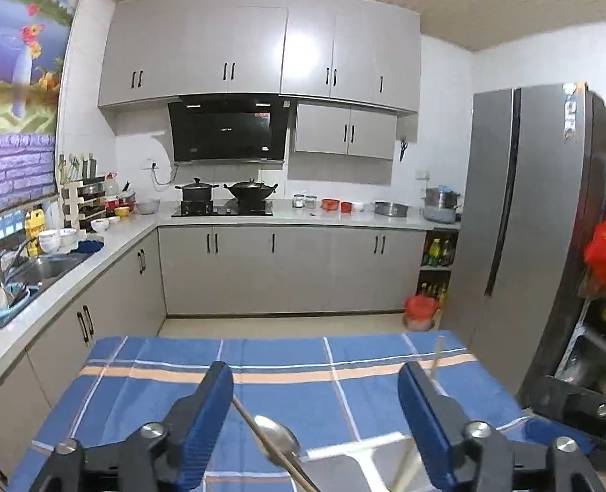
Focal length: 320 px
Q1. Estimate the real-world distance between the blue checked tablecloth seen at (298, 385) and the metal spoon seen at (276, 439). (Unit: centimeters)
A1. ~26.2 cm

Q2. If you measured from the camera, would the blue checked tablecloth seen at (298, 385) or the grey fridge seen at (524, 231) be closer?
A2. The blue checked tablecloth

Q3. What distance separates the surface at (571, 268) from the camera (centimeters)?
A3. ~106.5 cm

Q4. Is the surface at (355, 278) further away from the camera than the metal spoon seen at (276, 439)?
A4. Yes

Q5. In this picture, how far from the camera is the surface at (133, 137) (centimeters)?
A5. ~229.1 cm

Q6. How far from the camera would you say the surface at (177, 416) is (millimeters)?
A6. ~82 mm

